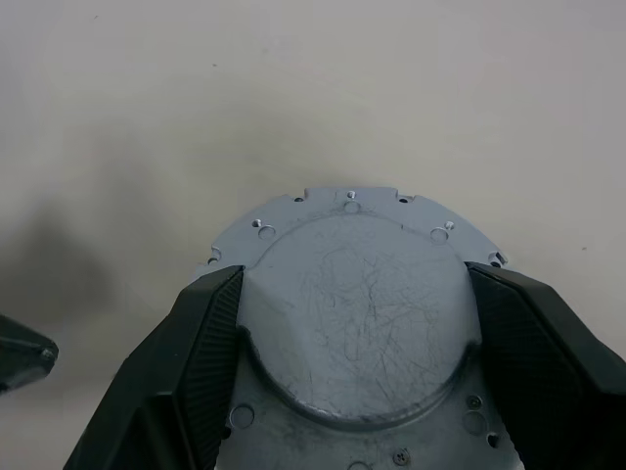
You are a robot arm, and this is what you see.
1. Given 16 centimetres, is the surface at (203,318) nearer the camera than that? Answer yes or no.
Yes
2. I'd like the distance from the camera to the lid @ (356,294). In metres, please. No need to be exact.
Depth: 0.09 metres.
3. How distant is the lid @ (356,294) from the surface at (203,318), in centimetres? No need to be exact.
My estimate is 4 centimetres.
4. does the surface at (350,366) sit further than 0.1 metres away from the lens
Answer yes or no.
No
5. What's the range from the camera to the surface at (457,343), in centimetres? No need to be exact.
Its depth is about 8 centimetres.
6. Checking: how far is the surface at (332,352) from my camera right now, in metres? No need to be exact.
Its depth is about 0.08 metres.
